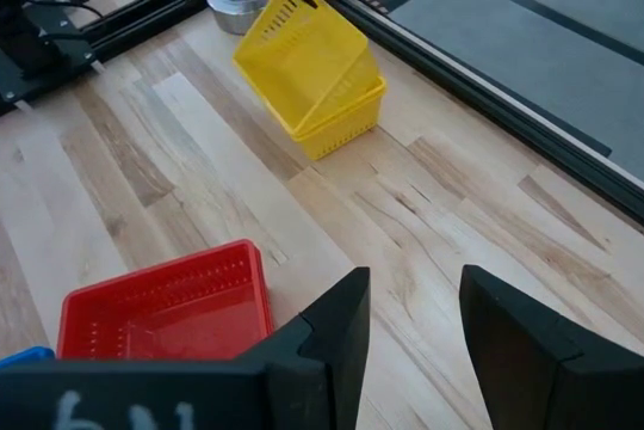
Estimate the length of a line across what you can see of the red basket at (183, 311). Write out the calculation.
Real span ≈ 15.4 cm
Opposite edges: (57, 352), (266, 290)
Span in pixels = √((266 − 57)² + (352 − 290)²) = 218 px
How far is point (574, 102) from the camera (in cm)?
157.4
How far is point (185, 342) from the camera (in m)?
0.342
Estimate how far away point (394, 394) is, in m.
0.316
